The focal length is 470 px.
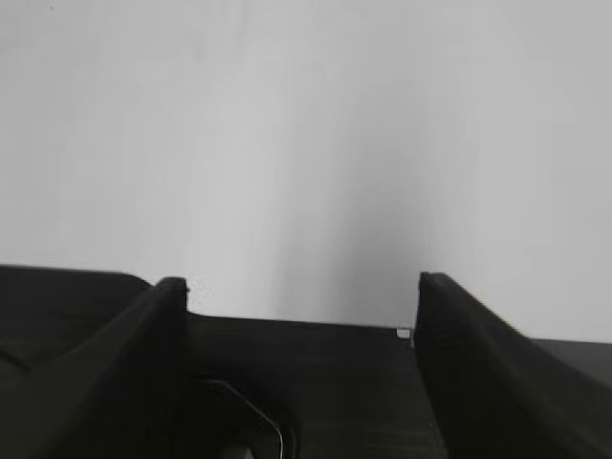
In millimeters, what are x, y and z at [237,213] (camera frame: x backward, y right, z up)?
(-320, -48, -1)

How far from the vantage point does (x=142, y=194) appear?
0.324m

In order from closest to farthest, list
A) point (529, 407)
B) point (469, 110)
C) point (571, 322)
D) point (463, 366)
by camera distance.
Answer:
point (529, 407), point (463, 366), point (571, 322), point (469, 110)

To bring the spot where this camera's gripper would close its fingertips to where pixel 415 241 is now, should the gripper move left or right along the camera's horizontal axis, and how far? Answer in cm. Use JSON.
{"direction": "right", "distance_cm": 7.3}

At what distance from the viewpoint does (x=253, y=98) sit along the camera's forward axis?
339 mm

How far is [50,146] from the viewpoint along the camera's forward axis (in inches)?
13.13

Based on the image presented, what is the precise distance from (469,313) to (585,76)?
0.316 meters

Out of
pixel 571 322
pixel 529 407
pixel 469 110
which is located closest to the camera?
pixel 529 407

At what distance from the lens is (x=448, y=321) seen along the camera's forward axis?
0.099 metres

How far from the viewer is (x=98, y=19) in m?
0.356

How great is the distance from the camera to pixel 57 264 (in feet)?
1.031

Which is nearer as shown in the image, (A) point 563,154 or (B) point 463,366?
(B) point 463,366

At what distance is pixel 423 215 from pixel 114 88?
0.782 feet

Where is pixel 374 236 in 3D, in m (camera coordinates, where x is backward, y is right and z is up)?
(-0.315, 0.044, -0.016)

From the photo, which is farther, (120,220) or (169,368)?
(120,220)

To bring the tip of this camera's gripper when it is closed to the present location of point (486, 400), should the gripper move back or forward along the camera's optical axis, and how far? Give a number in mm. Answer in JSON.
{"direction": "back", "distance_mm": 39}

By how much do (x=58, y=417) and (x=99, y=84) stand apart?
326 mm

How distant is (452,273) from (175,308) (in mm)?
236

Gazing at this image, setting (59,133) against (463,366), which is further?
(59,133)

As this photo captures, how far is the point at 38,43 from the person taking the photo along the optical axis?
1.155ft

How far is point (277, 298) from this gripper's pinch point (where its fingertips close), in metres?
0.188

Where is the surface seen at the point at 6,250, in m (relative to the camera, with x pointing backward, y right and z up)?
(-0.317, -0.202, -0.025)

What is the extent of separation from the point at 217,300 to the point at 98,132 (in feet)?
0.487

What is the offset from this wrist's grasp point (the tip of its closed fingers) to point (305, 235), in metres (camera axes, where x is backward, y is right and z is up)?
(-0.194, -0.001, 0.010)

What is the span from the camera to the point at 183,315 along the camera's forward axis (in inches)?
4.57

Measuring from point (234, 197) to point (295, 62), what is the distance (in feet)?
0.361

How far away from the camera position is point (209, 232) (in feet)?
1.041
